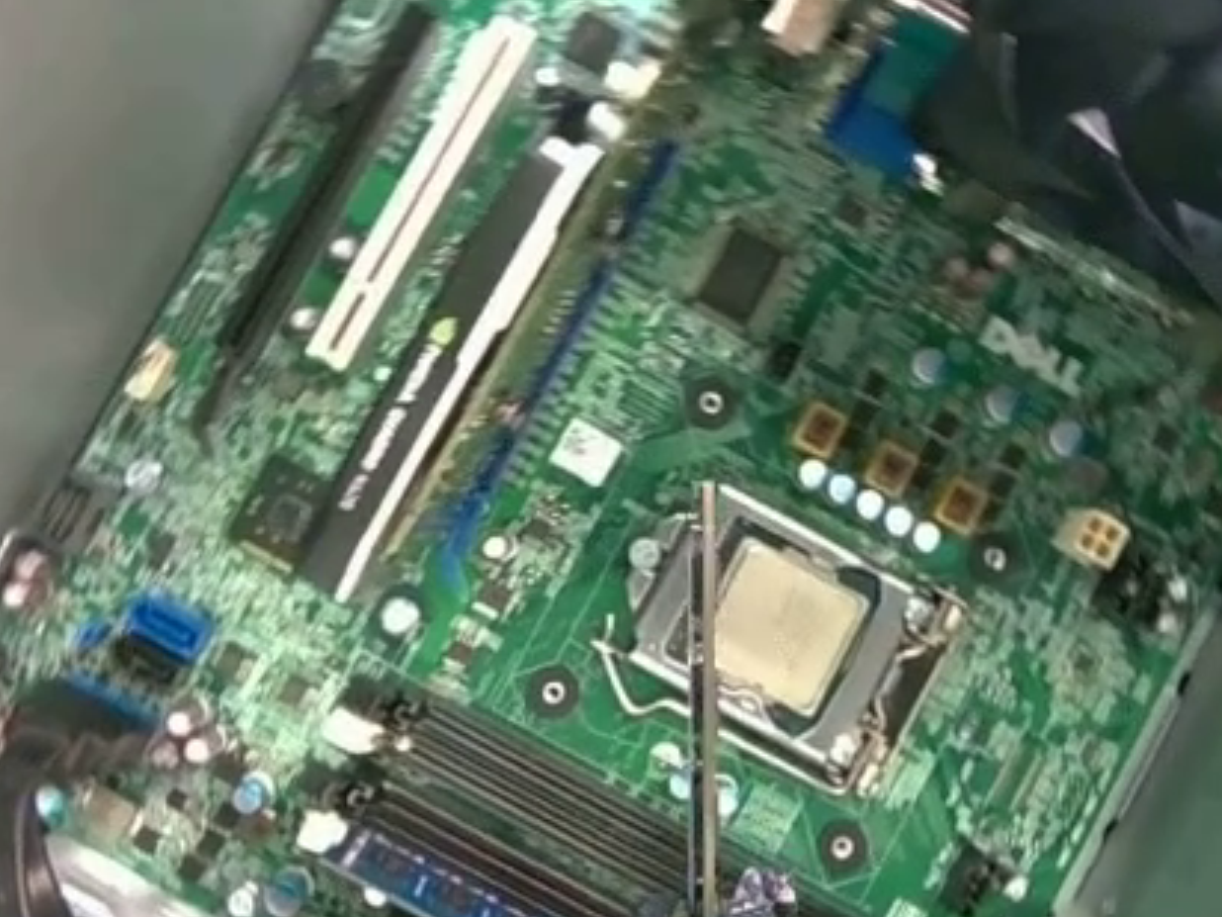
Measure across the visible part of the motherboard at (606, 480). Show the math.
Actual span ≈ 24.7 cm
Opposite edges: (199, 248), (1128, 779)
Apparent span = √((1128 − 199)² + (779 − 248)²) = 1070 px
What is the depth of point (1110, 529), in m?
0.269
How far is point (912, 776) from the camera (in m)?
0.270
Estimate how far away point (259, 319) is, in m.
0.257
